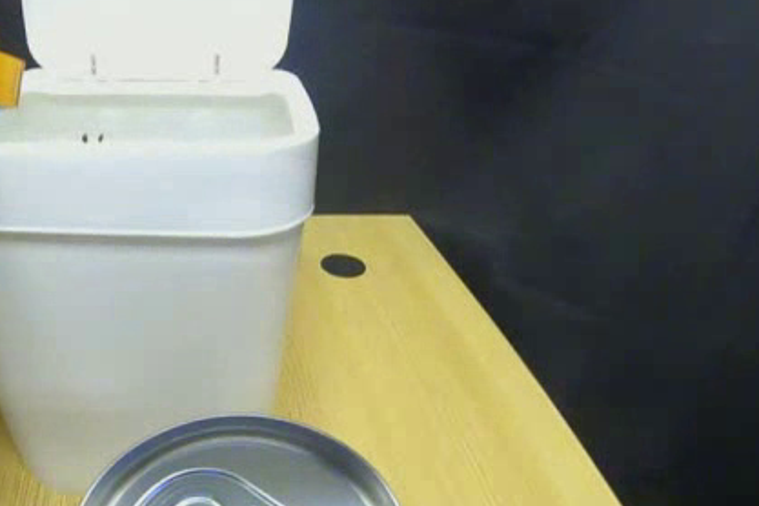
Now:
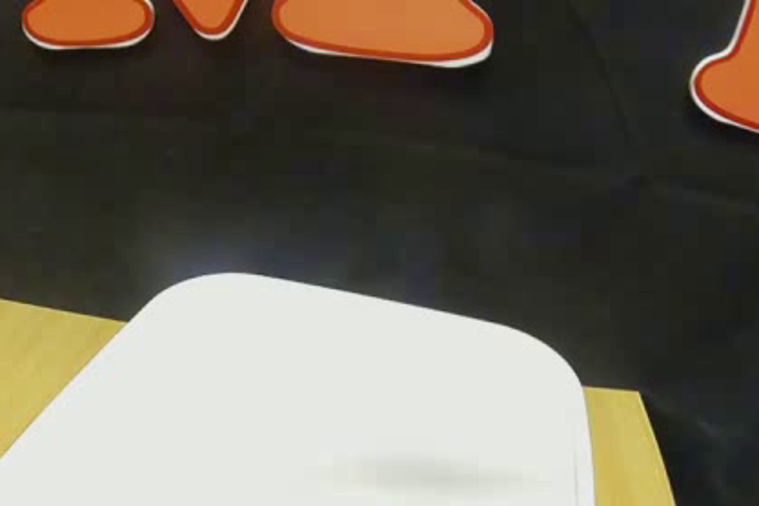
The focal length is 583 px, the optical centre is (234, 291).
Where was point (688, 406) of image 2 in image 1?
[455, 217]
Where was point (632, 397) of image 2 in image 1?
[406, 221]
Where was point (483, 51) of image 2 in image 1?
out of view
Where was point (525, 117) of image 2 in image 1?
out of view
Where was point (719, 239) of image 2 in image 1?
[431, 64]
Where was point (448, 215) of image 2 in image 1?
hidden
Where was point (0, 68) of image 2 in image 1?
out of view
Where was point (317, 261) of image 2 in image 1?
hidden
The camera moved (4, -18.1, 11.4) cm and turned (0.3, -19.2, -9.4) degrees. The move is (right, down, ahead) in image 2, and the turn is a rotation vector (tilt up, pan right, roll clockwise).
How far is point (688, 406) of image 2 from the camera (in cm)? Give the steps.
In image 1: (455, 217)
Lens distortion: too large to triangulate
Depth: about 48.4 cm
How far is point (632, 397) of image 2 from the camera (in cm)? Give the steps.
In image 1: (406, 221)
Lens distortion: too large to triangulate
Depth: about 52.9 cm
